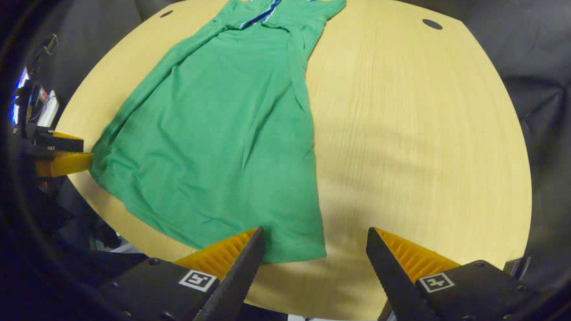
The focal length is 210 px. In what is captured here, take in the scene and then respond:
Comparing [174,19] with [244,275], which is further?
[174,19]

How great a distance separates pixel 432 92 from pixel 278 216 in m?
0.262

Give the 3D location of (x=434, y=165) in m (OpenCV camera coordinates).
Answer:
(0.157, 0.010, 0.179)

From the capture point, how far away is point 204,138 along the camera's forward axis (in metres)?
0.218

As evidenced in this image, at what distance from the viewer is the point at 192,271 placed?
0.080 meters

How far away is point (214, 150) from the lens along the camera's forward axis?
0.211m

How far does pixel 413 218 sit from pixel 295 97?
0.196 metres

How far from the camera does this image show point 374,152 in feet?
0.640

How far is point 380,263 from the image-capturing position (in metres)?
0.109

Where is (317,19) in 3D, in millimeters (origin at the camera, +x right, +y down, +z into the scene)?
(48, -293, 292)

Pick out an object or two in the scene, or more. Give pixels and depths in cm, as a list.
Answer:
- shirt (225, 119): 22.6 cm

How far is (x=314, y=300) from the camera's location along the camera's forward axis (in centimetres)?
14.7

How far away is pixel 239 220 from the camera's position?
7.15 inches

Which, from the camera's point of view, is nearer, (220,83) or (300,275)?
(300,275)

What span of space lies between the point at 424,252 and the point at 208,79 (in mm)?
316

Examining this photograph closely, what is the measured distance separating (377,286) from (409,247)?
0.082m

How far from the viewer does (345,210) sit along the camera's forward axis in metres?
0.177
